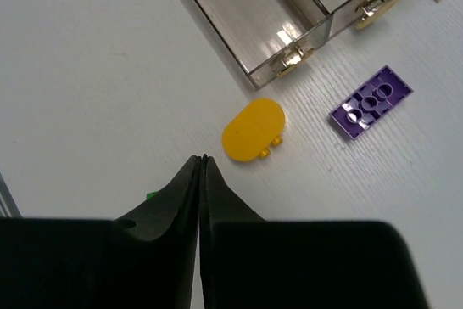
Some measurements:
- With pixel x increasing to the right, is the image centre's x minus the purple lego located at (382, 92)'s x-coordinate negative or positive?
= negative
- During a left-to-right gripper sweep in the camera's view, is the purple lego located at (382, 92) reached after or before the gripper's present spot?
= after
